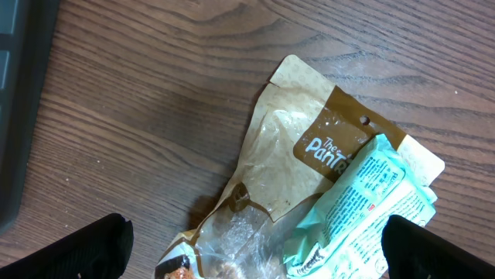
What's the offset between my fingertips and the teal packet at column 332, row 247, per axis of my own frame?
5.9 cm right, 7.0 cm down and 5.1 cm forward
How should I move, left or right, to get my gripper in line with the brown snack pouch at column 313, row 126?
right
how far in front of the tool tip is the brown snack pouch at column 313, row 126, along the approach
9.8 cm
